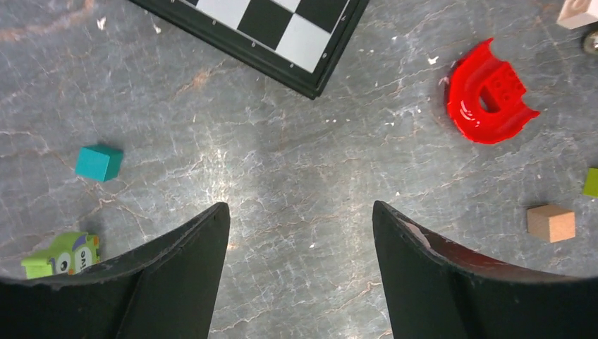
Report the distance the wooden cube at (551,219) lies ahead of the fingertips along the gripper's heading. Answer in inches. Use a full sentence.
Moving straight along its axis, the tool tip reaches the level of the wooden cube at (551,219) after 3.2in.
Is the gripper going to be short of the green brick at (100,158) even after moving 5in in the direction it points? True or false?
False.
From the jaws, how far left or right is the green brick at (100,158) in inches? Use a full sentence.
The side-to-side move that centers the gripper on the green brick at (100,158) is 6.9in left.
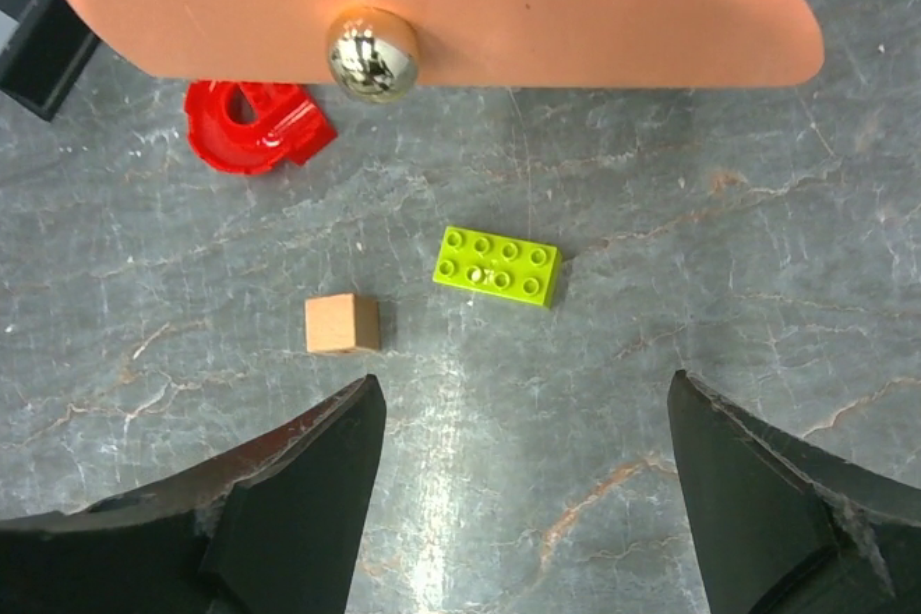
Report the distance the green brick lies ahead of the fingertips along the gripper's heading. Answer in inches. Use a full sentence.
Moving straight along its axis, the tool tip reaches the level of the green brick after 5.7in.
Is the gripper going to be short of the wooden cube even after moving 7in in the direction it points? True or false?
False.
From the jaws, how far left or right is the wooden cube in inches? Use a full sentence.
The side-to-side move that centers the gripper on the wooden cube is 4.0in left.
